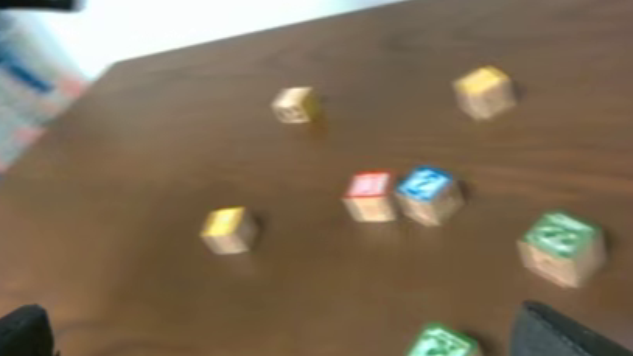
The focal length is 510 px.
- Need the closer of the surface at (173, 36) and the surface at (509, 179) to the camera.
- the surface at (509, 179)
- Need the closer of the surface at (562, 36) and the surface at (428, 311) to the camera.
- the surface at (428, 311)
- Need the closer of the surface at (268, 129) and the surface at (632, 338) to the camera.
- the surface at (632, 338)
- What's the distance between the surface at (563, 167) and the surface at (428, 311)?
- 15.2 centimetres
